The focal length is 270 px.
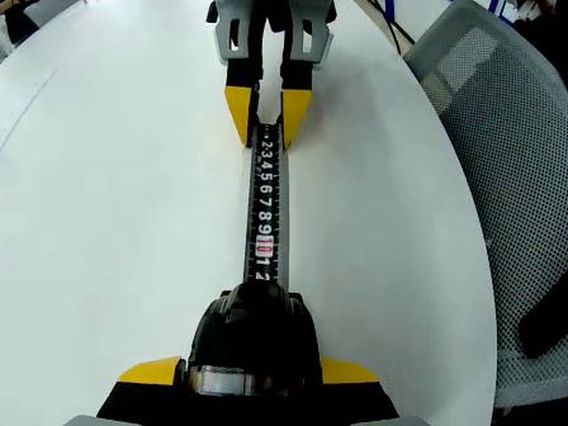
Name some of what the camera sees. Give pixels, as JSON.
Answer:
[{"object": "grey mesh chair", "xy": [530, 183]}, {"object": "black tape measure case", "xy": [254, 375]}]

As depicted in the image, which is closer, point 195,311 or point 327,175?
point 195,311

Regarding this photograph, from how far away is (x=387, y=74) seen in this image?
29.5 centimetres

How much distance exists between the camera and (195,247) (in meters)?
0.173

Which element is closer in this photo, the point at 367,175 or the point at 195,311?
the point at 195,311

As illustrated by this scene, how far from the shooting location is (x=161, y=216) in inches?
7.13

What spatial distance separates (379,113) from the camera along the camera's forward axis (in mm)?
254

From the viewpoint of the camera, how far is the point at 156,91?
253mm

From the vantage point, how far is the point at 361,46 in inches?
12.99

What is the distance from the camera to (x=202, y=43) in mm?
312

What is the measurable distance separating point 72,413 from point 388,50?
549 mm

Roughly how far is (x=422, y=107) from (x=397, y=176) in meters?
0.126

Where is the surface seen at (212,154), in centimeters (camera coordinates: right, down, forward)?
(-5.8, -4.9, 21.1)

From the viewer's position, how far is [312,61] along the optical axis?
0.579ft

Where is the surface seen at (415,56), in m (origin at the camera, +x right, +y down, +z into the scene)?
(0.195, -0.230, 0.309)

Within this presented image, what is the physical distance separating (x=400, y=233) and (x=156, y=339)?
19.0 centimetres

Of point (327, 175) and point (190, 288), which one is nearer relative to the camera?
point (190, 288)

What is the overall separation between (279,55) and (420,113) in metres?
0.180
